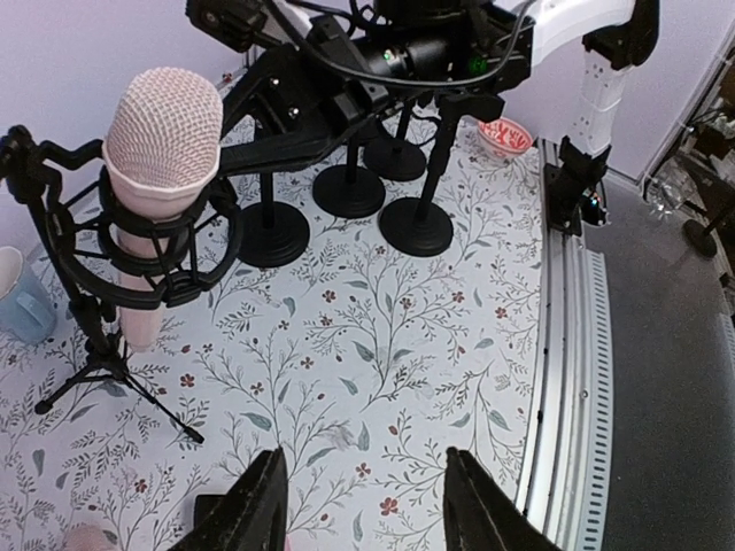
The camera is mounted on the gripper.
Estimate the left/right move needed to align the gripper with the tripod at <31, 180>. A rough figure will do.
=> 0.17 m to the left
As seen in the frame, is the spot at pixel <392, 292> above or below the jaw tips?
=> above
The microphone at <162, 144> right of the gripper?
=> no
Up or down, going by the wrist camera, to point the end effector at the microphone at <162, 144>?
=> up
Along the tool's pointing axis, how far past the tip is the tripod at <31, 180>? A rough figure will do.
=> 0.09 m
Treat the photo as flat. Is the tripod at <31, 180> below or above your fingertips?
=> above
